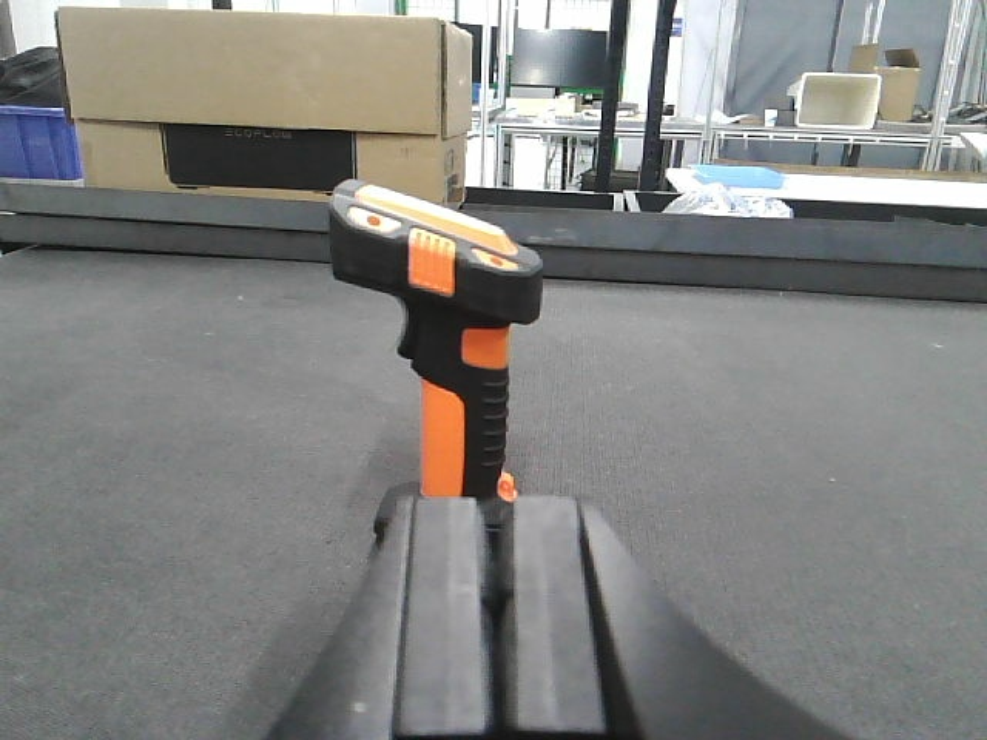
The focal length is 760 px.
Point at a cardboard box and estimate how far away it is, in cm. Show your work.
Pixel: (224, 104)
Edge pixels: (70, 99), (469, 111)
Size in pixels = √((469 - 70)² + (111 - 99)²) = 399 px
True size ≈ 50.3 cm
Depth = focal length · true size / size in pixels = 760 · 50.3 / 399 = 95.8 cm
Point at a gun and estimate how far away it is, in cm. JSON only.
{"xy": [505, 620], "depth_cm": 8.8}
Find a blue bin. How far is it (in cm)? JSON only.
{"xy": [39, 145], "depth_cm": 166.6}
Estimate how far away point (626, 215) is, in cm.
91.3
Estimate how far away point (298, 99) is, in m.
0.95
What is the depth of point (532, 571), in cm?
9.5
